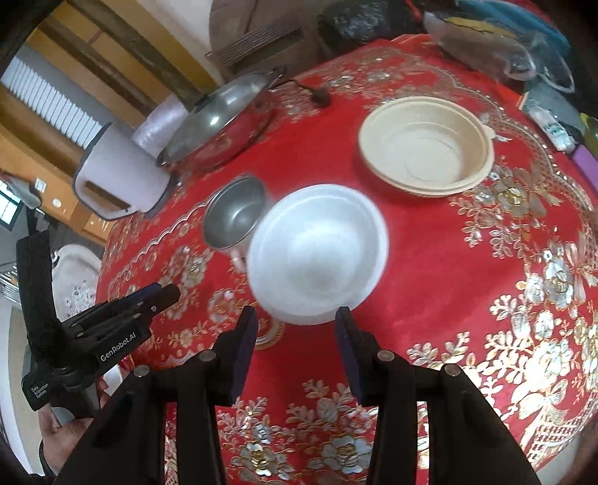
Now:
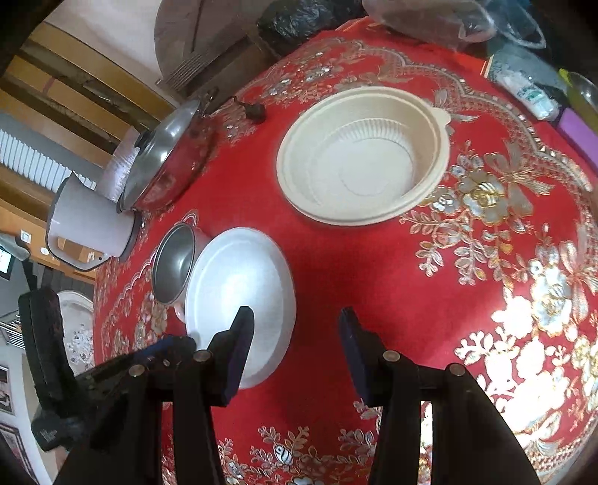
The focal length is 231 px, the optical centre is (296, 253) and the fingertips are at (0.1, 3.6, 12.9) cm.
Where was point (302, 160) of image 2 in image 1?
[377, 142]
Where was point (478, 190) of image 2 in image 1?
[508, 192]
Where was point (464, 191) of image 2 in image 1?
[498, 190]
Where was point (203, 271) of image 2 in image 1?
[275, 219]
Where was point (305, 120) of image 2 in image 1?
[382, 111]
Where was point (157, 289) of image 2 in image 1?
[209, 235]
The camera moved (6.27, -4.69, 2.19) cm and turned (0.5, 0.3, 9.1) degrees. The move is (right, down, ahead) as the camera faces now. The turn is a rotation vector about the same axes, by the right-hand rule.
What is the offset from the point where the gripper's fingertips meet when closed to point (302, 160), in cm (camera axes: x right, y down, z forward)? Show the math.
Match in image 1: (377, 142)
Lens distortion: too large to triangulate
Estimated depth ≈ 20.5 cm
Right of the camera ≈ 0.5 cm
Down from the camera ≈ -8.7 cm
Offset = (right, down, depth) - fingertips = (0.5, -8.7, 20.5) - (0.1, 3.6, 12.9) = (0.4, -12.3, 7.6) cm
If I closed now, would that point be between the fingertips? no
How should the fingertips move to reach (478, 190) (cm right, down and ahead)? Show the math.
Match in image 1: (508, 192)
Lens distortion: too large to triangulate
Estimated depth ≈ 14.1 cm
Right of the camera ≈ 15.0 cm
Down from the camera ≈ -5.2 cm
Offset = (right, down, depth) - fingertips = (15.0, -5.2, 14.1) - (0.1, 3.6, 12.9) = (14.9, -8.8, 1.2) cm
If I closed now, would that point be between the fingertips? no
